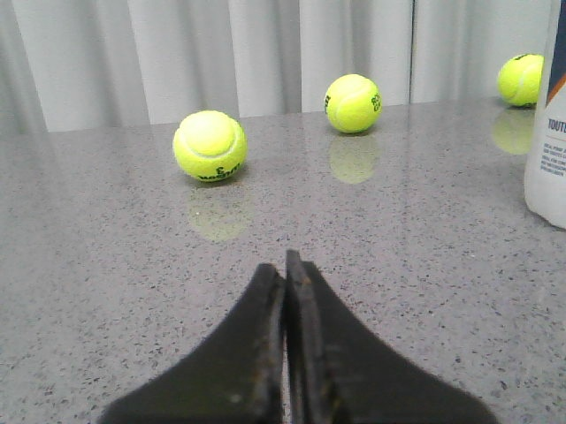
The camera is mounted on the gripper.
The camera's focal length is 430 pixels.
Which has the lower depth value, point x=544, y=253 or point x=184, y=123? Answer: point x=544, y=253
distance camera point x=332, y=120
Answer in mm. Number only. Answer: 526
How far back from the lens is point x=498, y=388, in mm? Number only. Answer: 187
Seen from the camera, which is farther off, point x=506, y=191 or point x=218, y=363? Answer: point x=506, y=191
